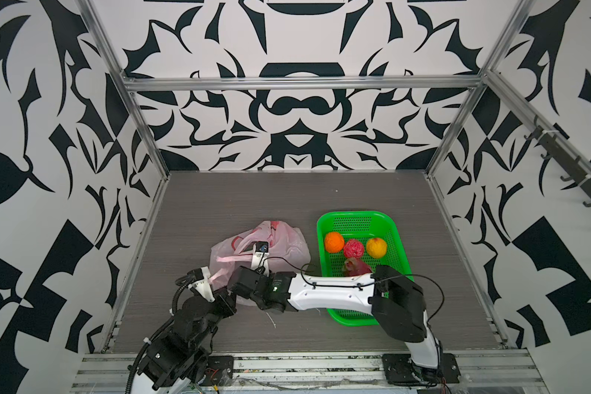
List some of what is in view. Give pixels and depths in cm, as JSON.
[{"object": "aluminium front rail", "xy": [489, 371], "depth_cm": 77.6}]
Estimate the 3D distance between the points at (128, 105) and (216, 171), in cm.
42.1
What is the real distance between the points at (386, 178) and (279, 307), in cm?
87.9
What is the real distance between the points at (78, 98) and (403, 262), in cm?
105.2
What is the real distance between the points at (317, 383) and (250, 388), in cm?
17.6
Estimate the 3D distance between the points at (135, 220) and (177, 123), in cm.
40.5
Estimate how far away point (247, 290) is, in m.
0.64
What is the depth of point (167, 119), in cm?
108.9
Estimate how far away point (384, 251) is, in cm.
93.7
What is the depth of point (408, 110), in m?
1.07
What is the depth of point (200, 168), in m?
1.28
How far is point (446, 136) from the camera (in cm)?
113.8
